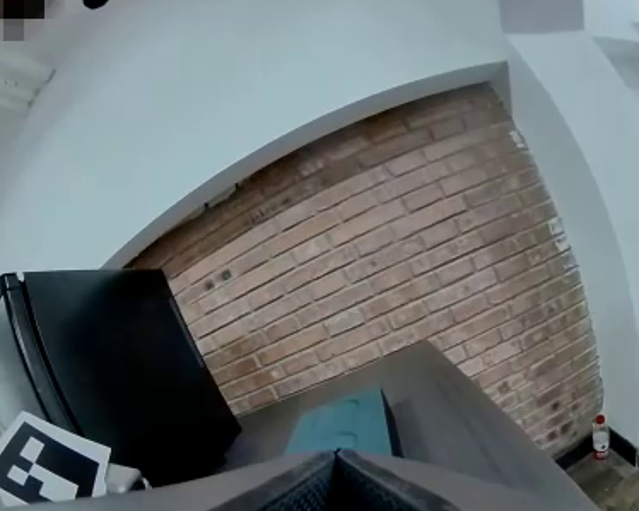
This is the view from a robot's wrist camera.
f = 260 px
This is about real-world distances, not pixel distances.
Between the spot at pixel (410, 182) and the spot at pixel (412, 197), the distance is 1.9 in.
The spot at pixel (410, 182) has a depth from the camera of 29.4 in.
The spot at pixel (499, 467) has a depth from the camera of 6.6 in.
